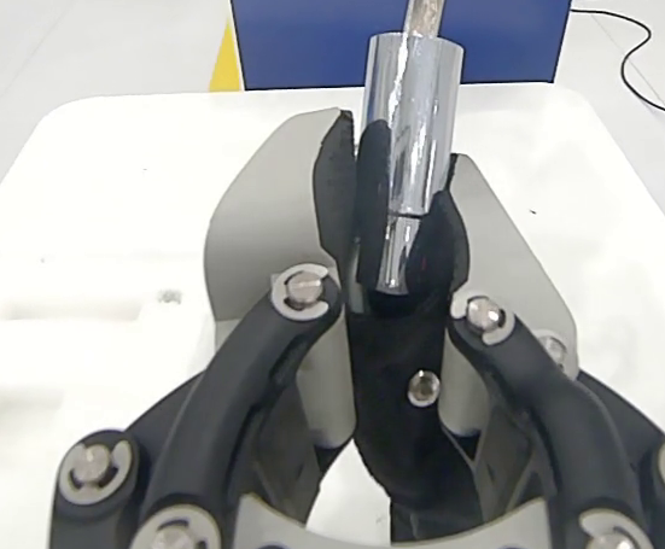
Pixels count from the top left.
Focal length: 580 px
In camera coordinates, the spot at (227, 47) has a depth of 1882 mm.
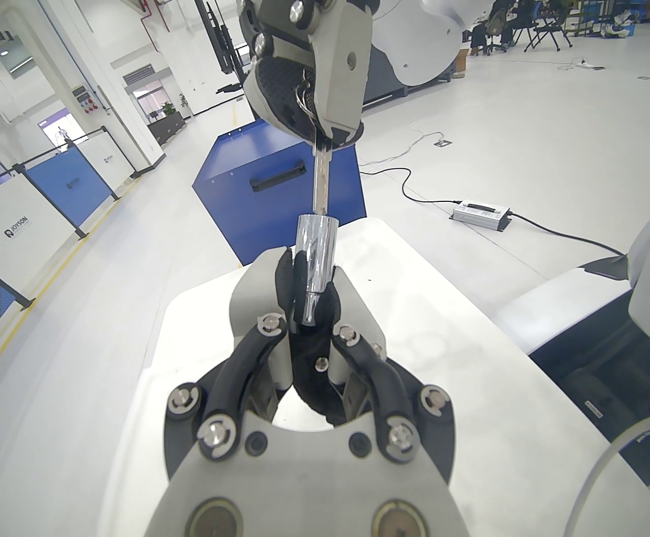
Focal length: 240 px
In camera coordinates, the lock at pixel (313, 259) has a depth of 112 mm.
